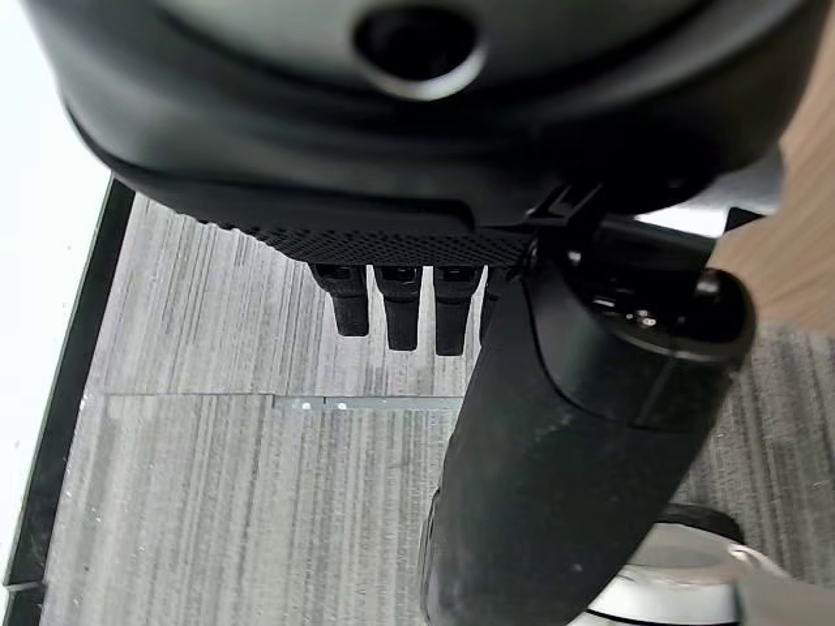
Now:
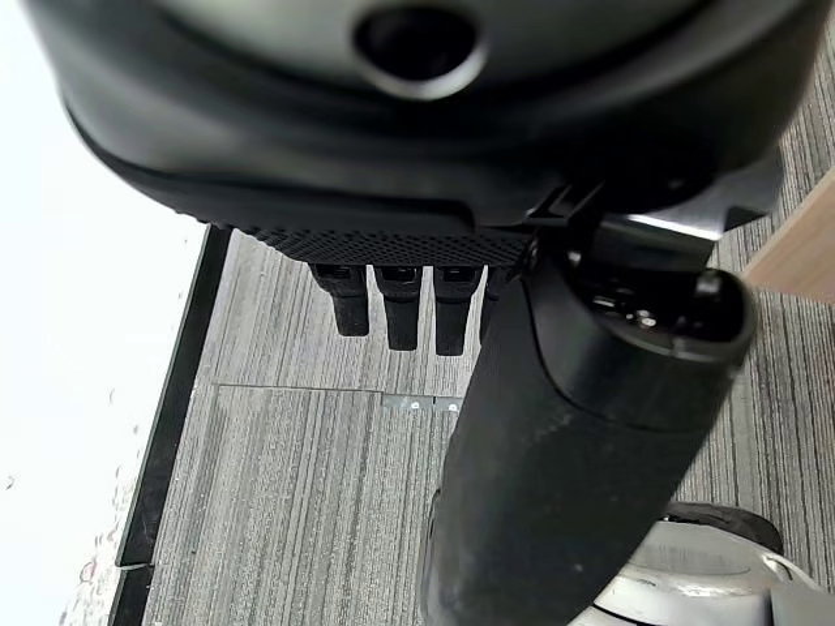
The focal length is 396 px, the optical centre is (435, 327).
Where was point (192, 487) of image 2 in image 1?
[83, 501]
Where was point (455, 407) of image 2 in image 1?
[348, 406]
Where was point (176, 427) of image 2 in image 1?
[64, 440]
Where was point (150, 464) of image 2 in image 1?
[37, 481]
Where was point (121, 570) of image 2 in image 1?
[9, 590]
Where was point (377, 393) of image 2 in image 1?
[269, 395]
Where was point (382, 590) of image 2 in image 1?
[274, 589]
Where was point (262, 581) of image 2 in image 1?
[155, 590]
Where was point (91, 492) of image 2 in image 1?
out of view
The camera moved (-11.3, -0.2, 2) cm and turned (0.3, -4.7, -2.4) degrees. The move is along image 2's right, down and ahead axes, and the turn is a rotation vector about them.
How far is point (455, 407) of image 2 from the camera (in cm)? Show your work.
In image 1: (348, 406)
Lens distortion: small
Without the rotation = (348, 406) rotated by (-0.3, 4.7, 2.4) degrees = (378, 404)
Parallax in x = 378 - 455 = -77 px
Pixels from centre = 378 - 435 = -57 px
Depth = (focal length × move right - pixels from centre × move ahead) / parallax = (396 × (-11.3) - (-57) × 2) / (-77) = (-4474.8 - (-114)) / (-77) = -4360.8 / (-77) = 56.6 cm
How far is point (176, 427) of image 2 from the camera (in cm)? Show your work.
In image 1: (64, 440)
Lens distortion: small
Without the rotation = (64, 440) rotated by (-0.3, 4.7, 2.4) degrees = (116, 420)
Parallax in x = 116 - 176 = -60 px
Pixels from centre = 116 - 435 = -319 px
Depth = (focal length × move right - pixels from centre × move ahead) / parallax = (396 × (-11.3) - (-319) × 2) / (-60) = (-4474.8 - (-638)) / (-60) = -3836.8 / (-60) = 63.9 cm
